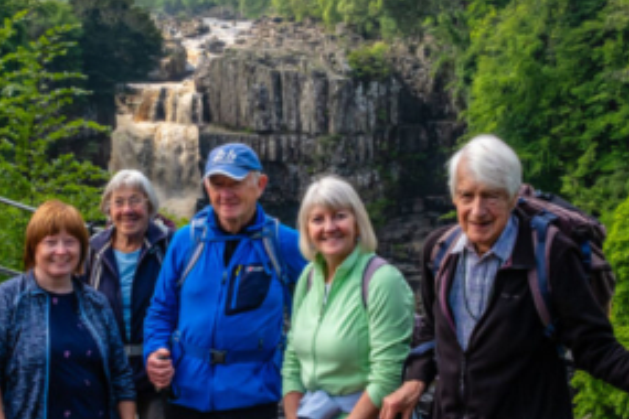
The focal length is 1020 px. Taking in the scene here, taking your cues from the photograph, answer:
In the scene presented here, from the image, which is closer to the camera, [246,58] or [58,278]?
[58,278]

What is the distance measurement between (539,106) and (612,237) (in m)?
23.5

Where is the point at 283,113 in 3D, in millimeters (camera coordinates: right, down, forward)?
(-1760, -5220, 56667)

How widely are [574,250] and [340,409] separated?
0.95 meters

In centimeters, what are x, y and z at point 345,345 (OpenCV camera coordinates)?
(10, 46, 347)

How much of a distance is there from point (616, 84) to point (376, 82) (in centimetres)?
1929

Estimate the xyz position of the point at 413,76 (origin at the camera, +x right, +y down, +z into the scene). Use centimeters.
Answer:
(567, -768, 6118)

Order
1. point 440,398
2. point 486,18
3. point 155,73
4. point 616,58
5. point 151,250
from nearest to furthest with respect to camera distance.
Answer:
point 440,398 → point 151,250 → point 616,58 → point 486,18 → point 155,73

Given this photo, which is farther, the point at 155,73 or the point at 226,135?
the point at 155,73

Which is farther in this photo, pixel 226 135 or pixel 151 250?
pixel 226 135

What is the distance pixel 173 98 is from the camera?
54223 millimetres

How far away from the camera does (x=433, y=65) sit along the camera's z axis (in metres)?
59.5

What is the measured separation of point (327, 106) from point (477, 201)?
54447mm

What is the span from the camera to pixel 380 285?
347cm

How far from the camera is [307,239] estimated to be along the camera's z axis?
3598 millimetres

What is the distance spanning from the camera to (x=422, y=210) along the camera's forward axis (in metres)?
59.4

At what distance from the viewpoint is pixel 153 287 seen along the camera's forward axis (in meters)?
4.21

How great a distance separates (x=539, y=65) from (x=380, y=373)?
140 ft

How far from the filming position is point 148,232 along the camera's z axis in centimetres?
427

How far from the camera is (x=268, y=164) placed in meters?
56.3

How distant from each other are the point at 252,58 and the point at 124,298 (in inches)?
2074

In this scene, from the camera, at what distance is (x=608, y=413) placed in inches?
749

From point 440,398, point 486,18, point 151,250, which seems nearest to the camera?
point 440,398
